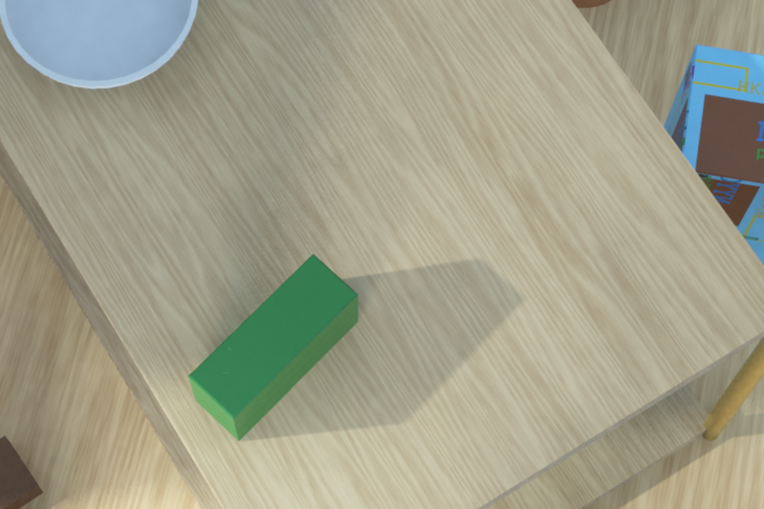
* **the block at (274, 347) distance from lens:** 0.847m
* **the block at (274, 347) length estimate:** 0.085m
